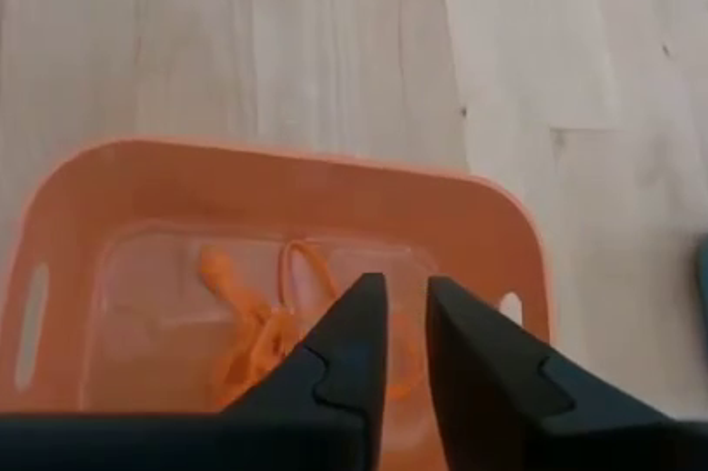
The depth of the orange basket at x=60, y=232 is 16 centimetres.
Aligning the TCP with the orange basket at x=60, y=232 requires a shift to the left.
